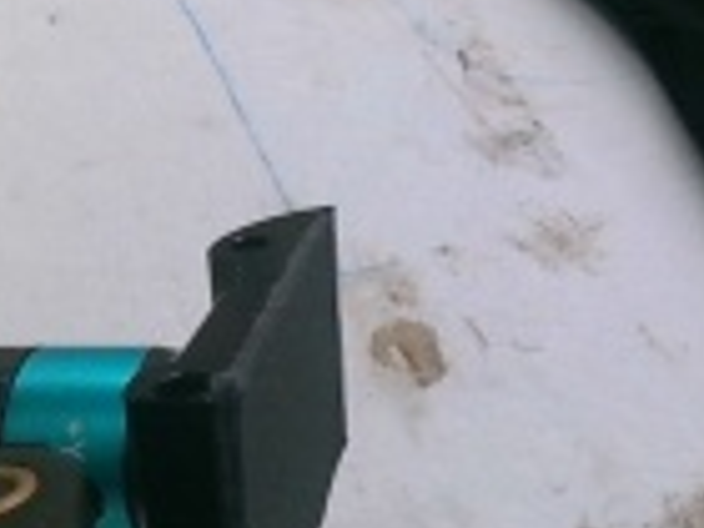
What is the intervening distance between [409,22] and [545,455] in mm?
152

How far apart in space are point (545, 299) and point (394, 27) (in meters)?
0.114

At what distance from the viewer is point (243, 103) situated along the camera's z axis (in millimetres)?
254

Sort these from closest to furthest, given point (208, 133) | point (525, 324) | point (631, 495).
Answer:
point (631, 495)
point (525, 324)
point (208, 133)

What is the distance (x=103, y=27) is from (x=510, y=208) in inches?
4.87

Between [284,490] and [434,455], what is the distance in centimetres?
8.4

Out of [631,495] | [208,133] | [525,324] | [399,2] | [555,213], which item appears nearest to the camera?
[631,495]

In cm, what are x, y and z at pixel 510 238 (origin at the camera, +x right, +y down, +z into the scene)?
(3.1, -0.5, 21.1)

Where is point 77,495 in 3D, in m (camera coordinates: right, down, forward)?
(-0.017, 0.015, 0.072)

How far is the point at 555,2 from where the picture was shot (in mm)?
297

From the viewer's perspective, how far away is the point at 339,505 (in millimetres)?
161

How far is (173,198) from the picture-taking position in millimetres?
224

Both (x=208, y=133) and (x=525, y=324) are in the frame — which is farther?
(x=208, y=133)

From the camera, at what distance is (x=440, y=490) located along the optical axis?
6.38 inches

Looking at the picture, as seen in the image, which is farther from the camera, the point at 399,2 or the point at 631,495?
the point at 399,2

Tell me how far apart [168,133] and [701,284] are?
11.8 centimetres

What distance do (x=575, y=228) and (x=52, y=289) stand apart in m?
0.098

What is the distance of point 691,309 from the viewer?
19.2 cm

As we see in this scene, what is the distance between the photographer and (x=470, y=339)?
18.9 centimetres

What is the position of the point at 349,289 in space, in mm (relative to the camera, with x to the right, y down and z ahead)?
(0, 5, 201)

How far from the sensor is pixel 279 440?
8.6 centimetres

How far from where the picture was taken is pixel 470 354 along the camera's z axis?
0.186 metres

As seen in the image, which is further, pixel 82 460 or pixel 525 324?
pixel 525 324
